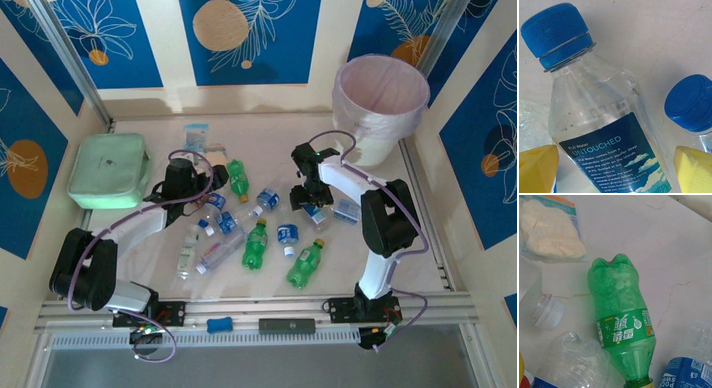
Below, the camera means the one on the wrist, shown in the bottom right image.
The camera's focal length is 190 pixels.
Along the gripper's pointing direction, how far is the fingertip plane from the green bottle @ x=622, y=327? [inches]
about 3.3 in
